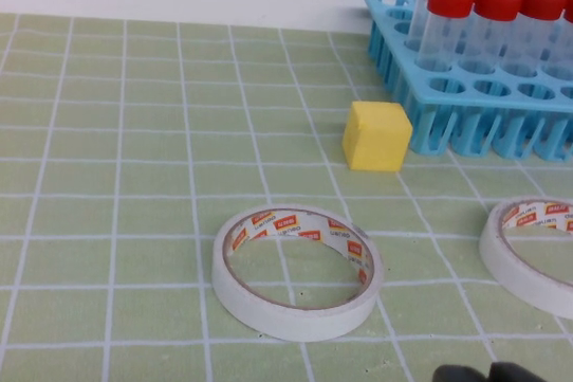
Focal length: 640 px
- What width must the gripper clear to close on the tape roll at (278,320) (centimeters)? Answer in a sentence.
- The true width of the tape roll at (278,320) is 9.9 centimeters.
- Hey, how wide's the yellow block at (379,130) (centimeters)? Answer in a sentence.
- The physical width of the yellow block at (379,130) comes out to 5.1 centimeters.
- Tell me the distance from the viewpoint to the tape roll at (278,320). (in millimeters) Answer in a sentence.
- The estimated depth of the tape roll at (278,320) from the camera is 345 millimeters.
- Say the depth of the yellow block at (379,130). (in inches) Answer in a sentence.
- The z-distance from the camera to the yellow block at (379,130) is 18.7 inches.
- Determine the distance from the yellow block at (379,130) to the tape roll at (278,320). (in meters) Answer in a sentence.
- Taking depth into account, the yellow block at (379,130) and the tape roll at (278,320) are 0.198 meters apart.
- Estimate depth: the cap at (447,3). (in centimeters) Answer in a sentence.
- The cap at (447,3) appears at a camera distance of 47.0 centimeters.
